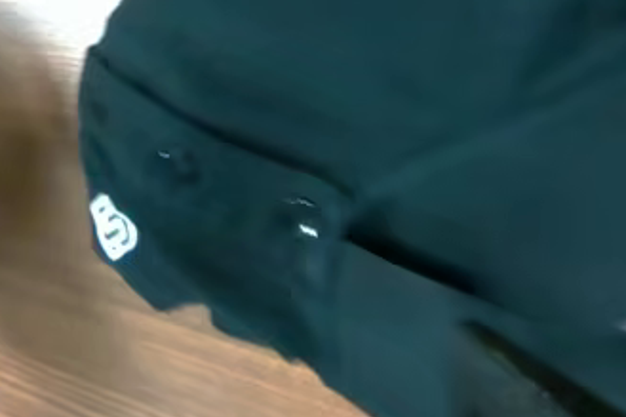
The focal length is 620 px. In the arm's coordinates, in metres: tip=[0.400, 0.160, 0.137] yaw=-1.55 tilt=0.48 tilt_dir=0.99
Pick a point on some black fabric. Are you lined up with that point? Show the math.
Black fabric: at (444, 75)
Going straight down, the gripper lands at: (365, 173)
Offset right in the picture ≈ 0.022 m
Offset up in the picture ≈ 0.033 m
Picture right, in the arm's axes = (cos(yaw), sin(yaw)) = (cos(-1.55), sin(-1.55)) = (0.021, -1.000)
Picture up, in the arm's axes = (-sin(yaw), cos(yaw)) = (1.000, 0.021)
Move = offset right × picture right + offset up × picture up = 0.022 × (0.021, -1.000) + 0.033 × (1.000, 0.021) = (0.033, -0.021) m
Target = tip + move = (0.400, 0.160) + (0.033, -0.021) = (0.433, 0.139) m
Length of the move = √(0.033² + (-0.021)²) = 0.039 m
Lined up (within 0.02 m)? 0.039 ≥ 0.02, so no
